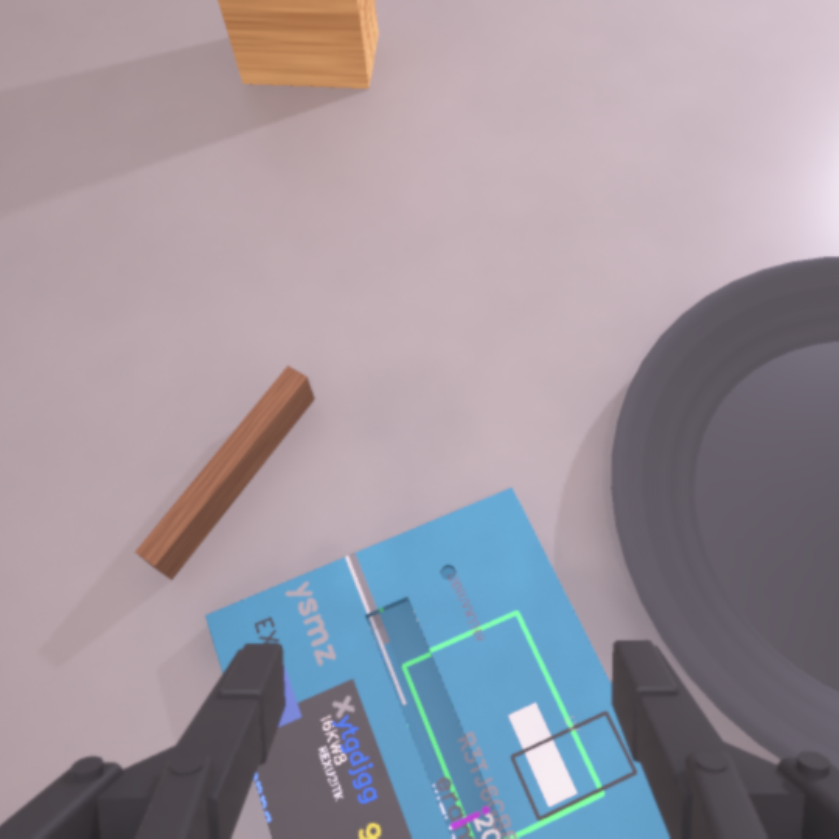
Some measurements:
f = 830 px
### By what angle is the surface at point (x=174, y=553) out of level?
About 89°

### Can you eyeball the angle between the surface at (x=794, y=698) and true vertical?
About 68°

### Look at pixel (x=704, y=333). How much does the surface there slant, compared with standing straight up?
About 68°

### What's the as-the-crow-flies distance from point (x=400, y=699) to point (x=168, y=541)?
About 11 cm

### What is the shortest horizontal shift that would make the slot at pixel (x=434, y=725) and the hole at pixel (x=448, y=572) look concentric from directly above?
About 6 cm

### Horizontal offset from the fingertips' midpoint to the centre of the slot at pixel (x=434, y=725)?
About 1 cm

